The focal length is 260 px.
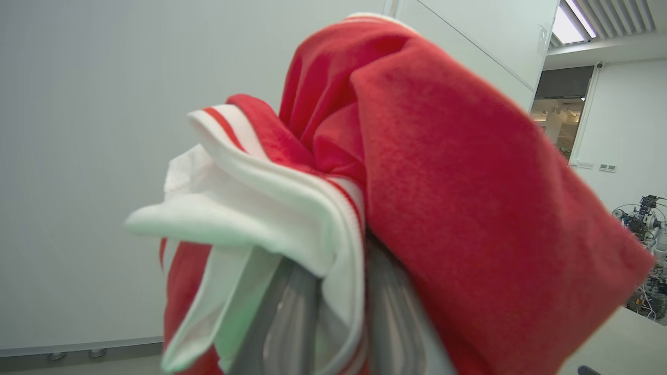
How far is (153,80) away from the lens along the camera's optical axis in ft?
1.77

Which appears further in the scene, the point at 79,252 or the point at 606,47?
the point at 606,47

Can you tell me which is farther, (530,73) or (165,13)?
(530,73)

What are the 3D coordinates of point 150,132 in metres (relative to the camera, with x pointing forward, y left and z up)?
(0.560, 0.412, 0.107)

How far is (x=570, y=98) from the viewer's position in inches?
128.88

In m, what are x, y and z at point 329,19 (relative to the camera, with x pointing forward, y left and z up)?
(0.688, 0.012, 0.439)

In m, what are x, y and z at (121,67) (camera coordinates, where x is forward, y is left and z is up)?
(0.506, 0.441, 0.233)

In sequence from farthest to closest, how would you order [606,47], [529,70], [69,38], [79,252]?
[606,47], [529,70], [79,252], [69,38]

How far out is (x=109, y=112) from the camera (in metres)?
0.51

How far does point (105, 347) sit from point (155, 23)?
790mm

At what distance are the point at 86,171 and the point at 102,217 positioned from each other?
0.356 ft

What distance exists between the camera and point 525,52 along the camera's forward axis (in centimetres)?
119.3

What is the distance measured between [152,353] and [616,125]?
449.2cm

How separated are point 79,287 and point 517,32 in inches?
71.12

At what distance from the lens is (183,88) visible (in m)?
0.57

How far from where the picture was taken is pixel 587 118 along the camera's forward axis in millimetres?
3066

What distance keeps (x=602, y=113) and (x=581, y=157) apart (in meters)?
0.58

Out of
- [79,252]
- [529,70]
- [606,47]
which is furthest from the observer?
[606,47]

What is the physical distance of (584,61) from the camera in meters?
3.09

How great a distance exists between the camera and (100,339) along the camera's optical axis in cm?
59.4

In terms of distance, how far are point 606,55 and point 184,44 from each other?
4465mm

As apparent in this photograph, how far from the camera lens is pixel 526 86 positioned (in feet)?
4.12

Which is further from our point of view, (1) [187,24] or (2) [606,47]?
(2) [606,47]
